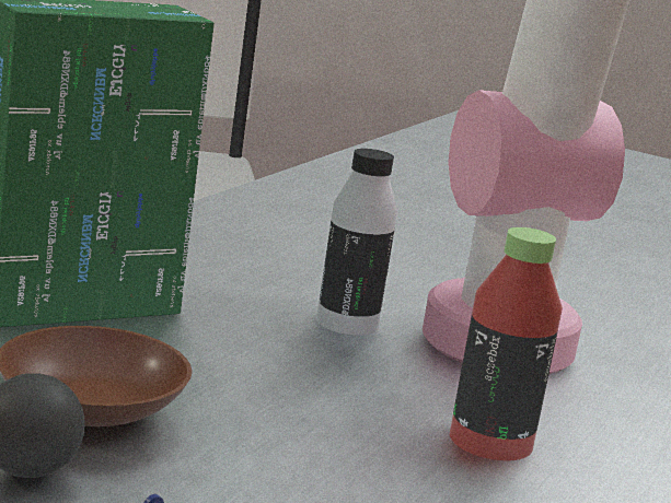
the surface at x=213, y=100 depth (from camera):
287.0 cm
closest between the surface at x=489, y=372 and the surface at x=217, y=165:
the surface at x=489, y=372
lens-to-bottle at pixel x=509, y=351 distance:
81.5 cm
